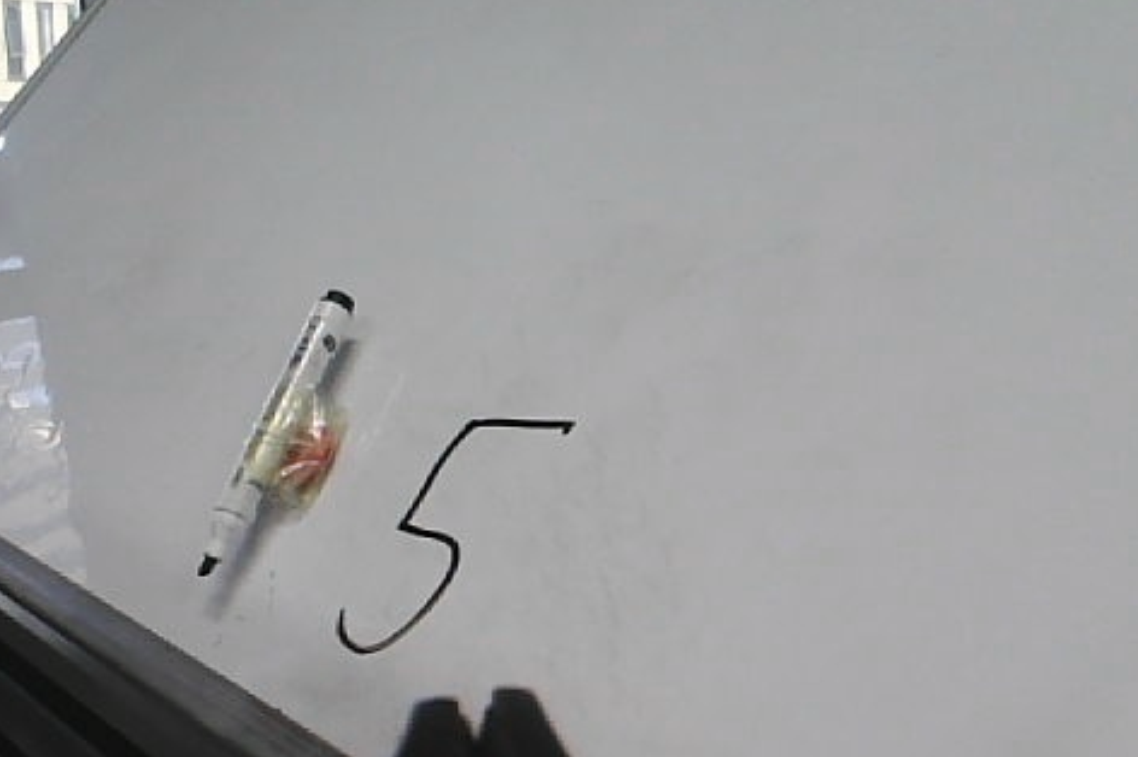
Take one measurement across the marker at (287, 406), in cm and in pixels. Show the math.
Actual size ~ 13.1 cm
Edge pixels: (204, 575), (344, 291)
Size in pixels = sqrt((344 - 204)**2 + (575 - 291)**2) = 317 px
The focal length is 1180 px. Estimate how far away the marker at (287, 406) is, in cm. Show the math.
Depth = focal length * actual size / size in pixels = 1180 * 13.1 / 317 = 48.8 cm
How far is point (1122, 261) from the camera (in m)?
0.33
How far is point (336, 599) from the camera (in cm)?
44.1
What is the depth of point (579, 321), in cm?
44.4
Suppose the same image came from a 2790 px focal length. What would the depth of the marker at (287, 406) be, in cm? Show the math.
Depth = focal length * actual size / size in pixels = 2790 * 13.1 / 317 = 115.3 cm
